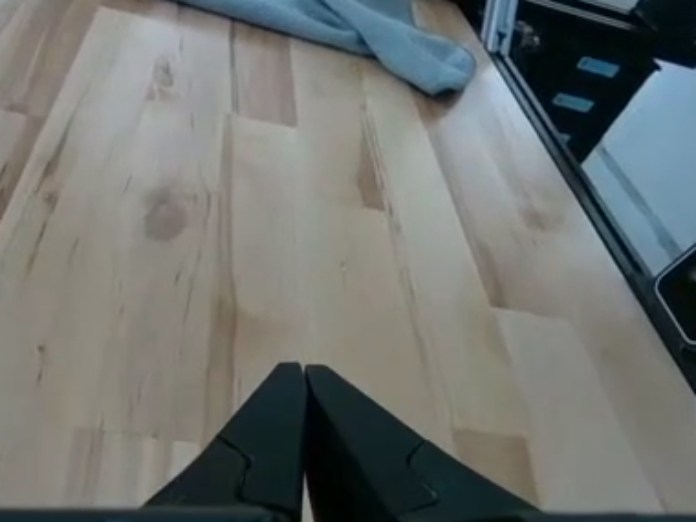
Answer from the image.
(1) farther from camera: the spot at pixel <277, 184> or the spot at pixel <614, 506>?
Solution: spot at pixel <277, 184>
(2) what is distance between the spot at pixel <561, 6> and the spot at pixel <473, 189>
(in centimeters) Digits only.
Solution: 38.4
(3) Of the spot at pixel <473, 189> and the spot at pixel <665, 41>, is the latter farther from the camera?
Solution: Yes
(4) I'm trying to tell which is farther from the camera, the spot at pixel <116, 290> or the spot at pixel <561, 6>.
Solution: spot at pixel <561, 6>
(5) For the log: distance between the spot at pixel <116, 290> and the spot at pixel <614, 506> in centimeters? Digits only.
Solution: 20.3
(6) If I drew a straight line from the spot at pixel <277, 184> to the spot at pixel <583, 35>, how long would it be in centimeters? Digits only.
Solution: 49.1
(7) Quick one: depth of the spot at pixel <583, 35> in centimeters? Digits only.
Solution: 66.4
